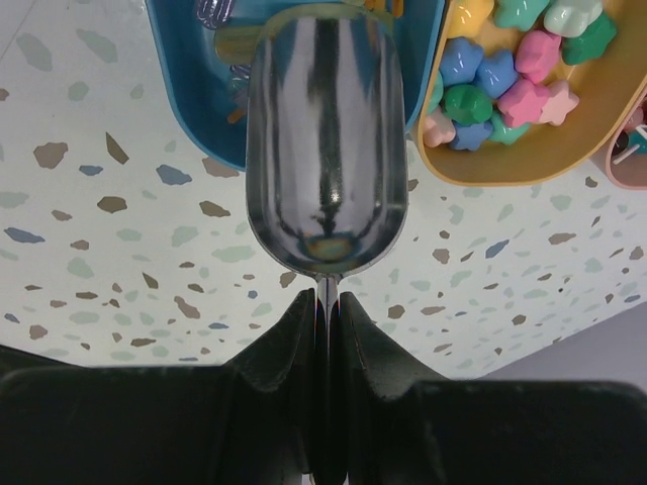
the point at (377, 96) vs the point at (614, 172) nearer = the point at (377, 96)
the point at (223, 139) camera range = 0.183 m
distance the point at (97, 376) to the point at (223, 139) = 0.164 m
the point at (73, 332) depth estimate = 0.309 m
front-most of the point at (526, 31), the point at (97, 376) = the point at (97, 376)
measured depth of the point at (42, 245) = 0.244 m
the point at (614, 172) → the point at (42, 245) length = 0.339 m
